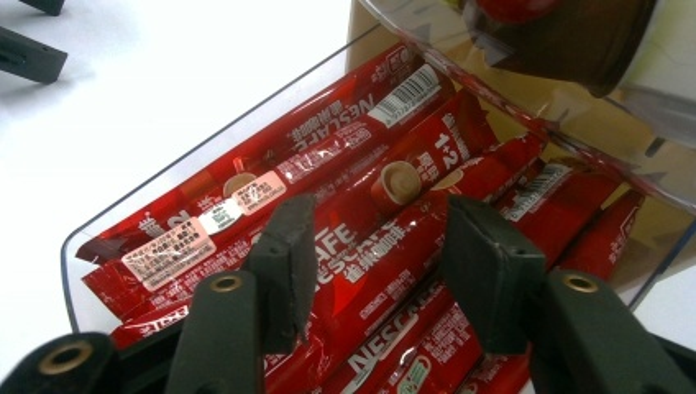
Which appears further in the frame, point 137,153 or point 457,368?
point 137,153

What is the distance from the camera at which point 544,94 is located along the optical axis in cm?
8.7

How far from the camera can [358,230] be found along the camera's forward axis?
0.369 feet

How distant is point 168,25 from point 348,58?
203 mm

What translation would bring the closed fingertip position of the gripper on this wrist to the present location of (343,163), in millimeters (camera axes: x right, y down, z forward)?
(-10, -20, 11)

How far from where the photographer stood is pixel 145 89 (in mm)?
229

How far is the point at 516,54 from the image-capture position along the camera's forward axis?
84 millimetres

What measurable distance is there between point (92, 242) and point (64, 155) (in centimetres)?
12.7

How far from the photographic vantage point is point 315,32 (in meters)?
0.278

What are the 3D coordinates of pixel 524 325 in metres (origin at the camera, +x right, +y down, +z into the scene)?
(0.036, 0.025, 0.071)

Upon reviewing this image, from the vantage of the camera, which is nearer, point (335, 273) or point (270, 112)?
point (335, 273)

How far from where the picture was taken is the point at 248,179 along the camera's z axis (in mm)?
118

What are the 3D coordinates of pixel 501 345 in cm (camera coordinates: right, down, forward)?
(3.2, 3.0, 7.2)

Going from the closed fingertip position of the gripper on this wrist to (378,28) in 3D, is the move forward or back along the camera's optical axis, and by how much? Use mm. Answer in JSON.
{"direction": "forward", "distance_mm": 21}

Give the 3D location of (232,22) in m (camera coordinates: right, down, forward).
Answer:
(-0.089, -0.137, 0.276)

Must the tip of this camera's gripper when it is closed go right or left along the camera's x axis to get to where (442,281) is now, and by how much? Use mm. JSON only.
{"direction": "right", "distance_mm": 19}

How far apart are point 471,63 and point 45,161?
0.221 metres

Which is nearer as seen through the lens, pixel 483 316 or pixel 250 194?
pixel 483 316

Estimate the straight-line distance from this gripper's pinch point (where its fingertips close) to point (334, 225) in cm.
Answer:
1.4

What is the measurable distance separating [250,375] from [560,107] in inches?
3.47

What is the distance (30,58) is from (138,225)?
6.96 inches

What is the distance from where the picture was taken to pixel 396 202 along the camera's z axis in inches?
4.57

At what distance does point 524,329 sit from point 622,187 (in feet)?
0.260

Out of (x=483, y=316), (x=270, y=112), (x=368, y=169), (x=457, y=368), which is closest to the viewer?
(x=483, y=316)

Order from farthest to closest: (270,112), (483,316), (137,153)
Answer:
(270,112) → (137,153) → (483,316)

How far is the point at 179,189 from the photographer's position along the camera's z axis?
0.372ft

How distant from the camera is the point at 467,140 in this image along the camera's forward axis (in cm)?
12.8
